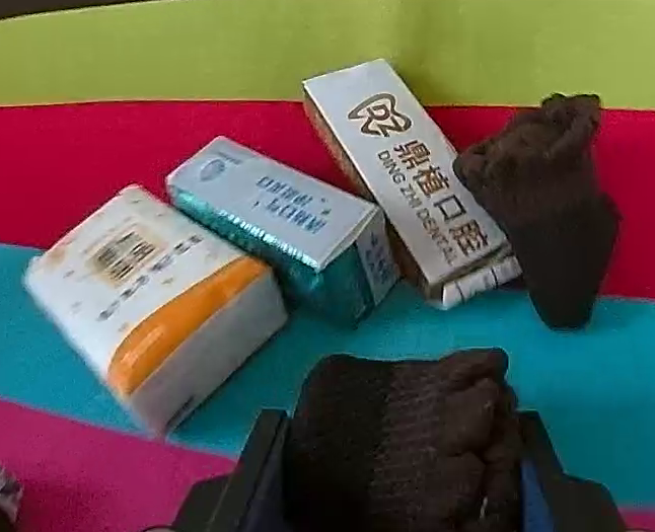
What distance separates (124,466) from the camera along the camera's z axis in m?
0.17

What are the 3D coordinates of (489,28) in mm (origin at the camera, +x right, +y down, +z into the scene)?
(53, -80, 196)

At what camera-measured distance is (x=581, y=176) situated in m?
0.15

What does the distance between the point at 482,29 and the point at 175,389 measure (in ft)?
0.49

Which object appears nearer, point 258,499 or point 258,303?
point 258,499

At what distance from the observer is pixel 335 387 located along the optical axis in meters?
0.12

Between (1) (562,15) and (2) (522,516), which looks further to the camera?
(1) (562,15)

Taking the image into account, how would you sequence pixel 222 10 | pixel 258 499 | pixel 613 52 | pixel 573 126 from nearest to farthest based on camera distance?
pixel 258 499, pixel 573 126, pixel 613 52, pixel 222 10

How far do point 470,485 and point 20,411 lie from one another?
157 millimetres

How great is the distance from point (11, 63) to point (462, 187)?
237 millimetres

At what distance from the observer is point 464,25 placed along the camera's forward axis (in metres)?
0.20

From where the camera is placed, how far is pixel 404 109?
0.19 meters

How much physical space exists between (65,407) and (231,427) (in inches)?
2.42

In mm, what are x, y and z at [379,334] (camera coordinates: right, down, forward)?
(15, 20, 180)

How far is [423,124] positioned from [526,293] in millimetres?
60

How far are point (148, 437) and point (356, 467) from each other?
87mm

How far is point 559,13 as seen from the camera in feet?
0.60

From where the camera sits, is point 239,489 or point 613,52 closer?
point 239,489

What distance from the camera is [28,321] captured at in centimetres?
21.8

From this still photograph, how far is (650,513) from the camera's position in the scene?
0.12m

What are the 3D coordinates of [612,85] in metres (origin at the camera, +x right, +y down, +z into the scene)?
(0.095, -0.062, 0.190)

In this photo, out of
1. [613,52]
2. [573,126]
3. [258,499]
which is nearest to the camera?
[258,499]

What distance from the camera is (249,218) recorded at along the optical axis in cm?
17.6
